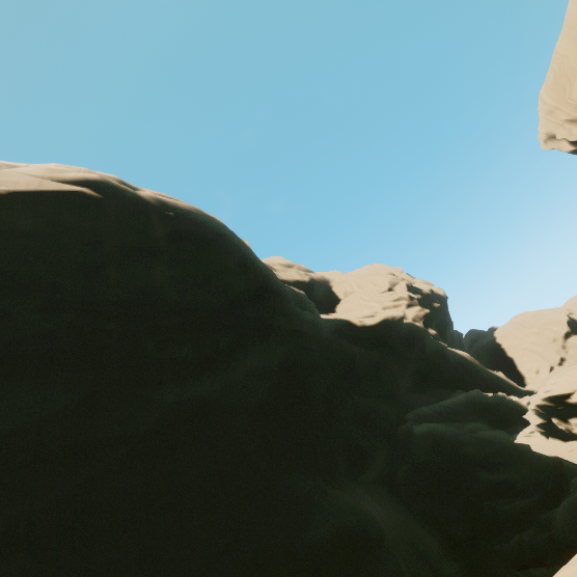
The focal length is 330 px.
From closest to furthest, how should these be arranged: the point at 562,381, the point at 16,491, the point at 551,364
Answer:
the point at 16,491
the point at 562,381
the point at 551,364

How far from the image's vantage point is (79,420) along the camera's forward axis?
1525cm

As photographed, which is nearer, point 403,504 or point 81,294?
point 81,294

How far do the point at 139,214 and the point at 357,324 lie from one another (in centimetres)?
2523

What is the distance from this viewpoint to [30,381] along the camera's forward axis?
46.2 feet

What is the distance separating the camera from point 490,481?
18.7 m

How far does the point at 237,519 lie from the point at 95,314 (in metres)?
12.7

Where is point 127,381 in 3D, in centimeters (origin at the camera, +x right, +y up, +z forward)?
(-833, -479, 1747)

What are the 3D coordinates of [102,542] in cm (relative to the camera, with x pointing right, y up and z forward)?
(-694, -947, 1275)

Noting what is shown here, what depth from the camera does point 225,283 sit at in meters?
27.3

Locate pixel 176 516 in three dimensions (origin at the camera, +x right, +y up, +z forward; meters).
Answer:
(-4.82, -9.87, 14.71)

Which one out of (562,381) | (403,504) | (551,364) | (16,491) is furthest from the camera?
(551,364)

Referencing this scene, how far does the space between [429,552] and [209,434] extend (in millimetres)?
13573

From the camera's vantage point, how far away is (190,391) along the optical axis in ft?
67.2

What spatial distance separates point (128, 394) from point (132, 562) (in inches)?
276

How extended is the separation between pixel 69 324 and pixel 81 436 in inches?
217

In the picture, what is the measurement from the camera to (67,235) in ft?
64.3

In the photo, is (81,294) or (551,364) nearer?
(81,294)

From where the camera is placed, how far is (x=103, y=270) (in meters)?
20.8

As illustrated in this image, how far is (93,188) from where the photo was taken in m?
22.5

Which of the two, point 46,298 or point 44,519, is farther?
point 46,298

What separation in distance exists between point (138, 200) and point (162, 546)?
865 inches

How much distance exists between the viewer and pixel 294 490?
18.2 metres
